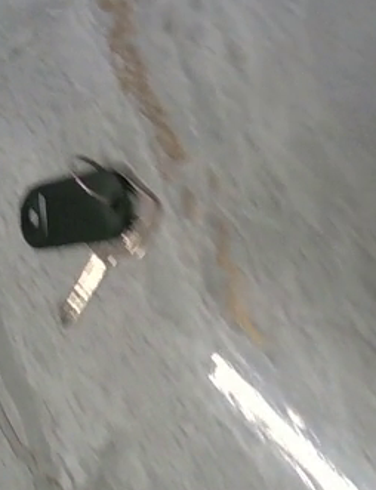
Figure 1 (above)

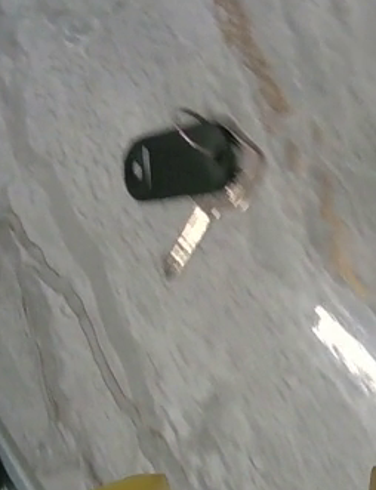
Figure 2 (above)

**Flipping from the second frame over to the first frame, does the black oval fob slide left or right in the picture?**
left

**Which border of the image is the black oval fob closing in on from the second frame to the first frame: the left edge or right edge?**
left edge

